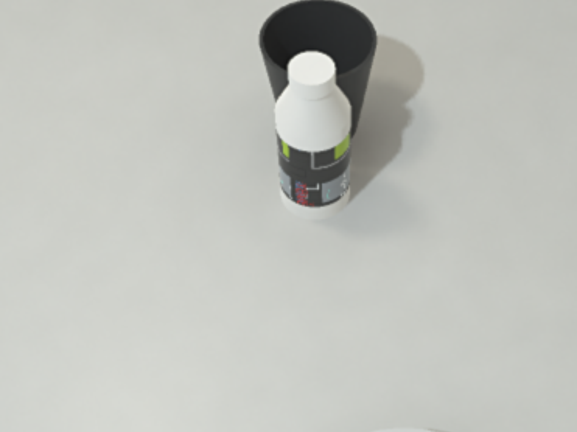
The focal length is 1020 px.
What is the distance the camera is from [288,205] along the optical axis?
752mm

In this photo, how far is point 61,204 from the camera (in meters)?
0.77

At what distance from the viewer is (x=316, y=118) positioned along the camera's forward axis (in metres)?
0.67

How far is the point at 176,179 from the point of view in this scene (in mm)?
778

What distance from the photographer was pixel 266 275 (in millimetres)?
722

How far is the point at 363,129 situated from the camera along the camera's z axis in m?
0.80

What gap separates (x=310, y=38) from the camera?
30.86 inches

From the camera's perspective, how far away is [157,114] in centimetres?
81.9

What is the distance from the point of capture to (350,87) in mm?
730
